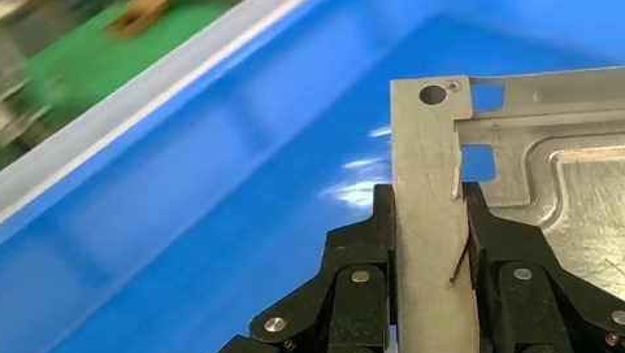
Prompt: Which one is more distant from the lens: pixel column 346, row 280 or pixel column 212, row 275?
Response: Pixel column 212, row 275.

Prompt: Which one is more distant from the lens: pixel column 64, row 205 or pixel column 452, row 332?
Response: Pixel column 64, row 205.

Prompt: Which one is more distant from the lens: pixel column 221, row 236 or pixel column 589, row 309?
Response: Pixel column 221, row 236.

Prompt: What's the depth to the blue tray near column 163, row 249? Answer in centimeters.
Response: Approx. 32.4 centimeters.

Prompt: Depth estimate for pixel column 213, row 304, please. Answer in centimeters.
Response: Approx. 28.8 centimeters.

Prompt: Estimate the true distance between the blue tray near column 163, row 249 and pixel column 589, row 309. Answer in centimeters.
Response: Approx. 25.9 centimeters.

